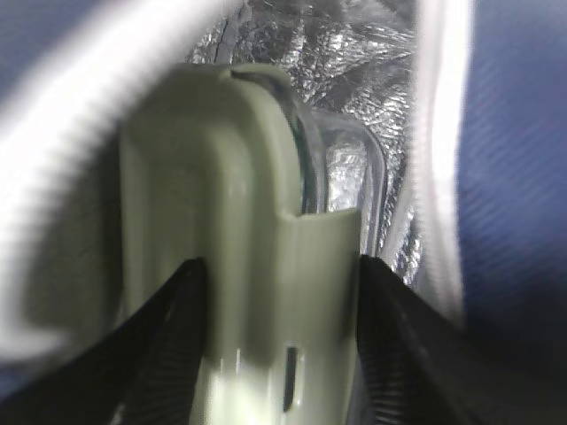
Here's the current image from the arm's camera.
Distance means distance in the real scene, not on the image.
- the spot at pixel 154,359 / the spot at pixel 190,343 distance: 2.4 centimetres
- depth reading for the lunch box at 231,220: 10.1 centimetres
